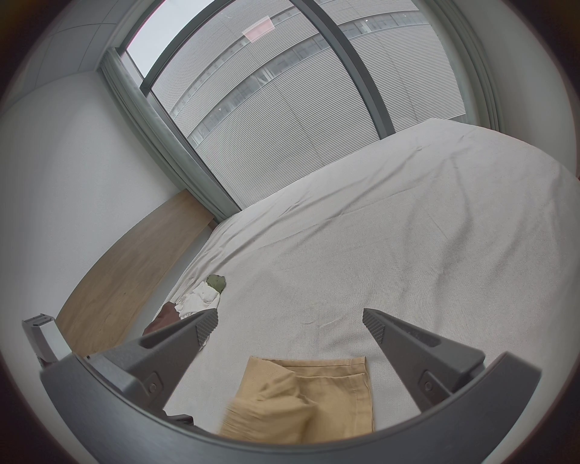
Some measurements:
[INFO] the point at x=207, y=202 minus the point at x=179, y=297 depth: 62.8cm.
[INFO] depth reading for the point at x=181, y=217: 113.3cm.
[INFO] relative depth the point at x=253, y=185 wrt the point at x=307, y=235: 81.3cm.
